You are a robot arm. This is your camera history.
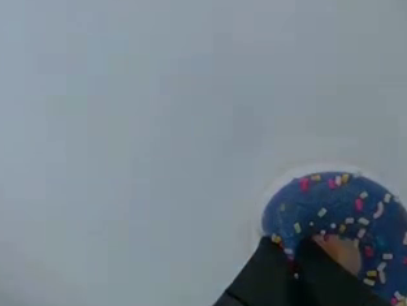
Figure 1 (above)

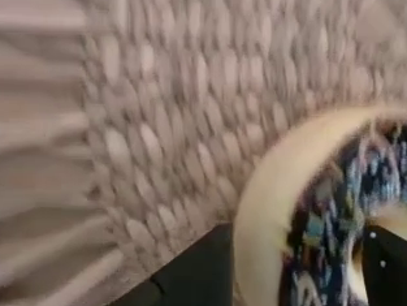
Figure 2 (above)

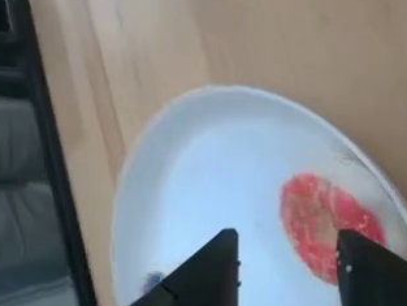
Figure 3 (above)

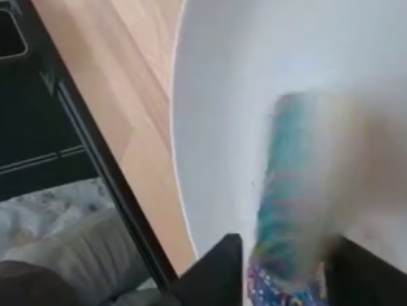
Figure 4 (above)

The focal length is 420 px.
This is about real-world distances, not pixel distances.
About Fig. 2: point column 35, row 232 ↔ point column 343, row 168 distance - 80 mm
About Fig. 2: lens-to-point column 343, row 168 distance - 106 mm
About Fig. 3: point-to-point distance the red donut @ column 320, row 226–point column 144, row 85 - 153 mm
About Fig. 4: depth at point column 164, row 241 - 265 mm
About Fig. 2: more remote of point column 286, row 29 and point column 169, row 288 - point column 286, row 29
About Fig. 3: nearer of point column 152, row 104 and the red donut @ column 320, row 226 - the red donut @ column 320, row 226
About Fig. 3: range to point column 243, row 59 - 199 mm
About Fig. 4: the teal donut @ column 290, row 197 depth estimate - 90 mm
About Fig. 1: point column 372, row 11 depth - 104 mm
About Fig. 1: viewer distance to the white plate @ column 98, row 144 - 115 mm
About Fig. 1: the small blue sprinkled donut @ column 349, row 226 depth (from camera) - 98 mm
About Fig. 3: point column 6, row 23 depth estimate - 372 mm
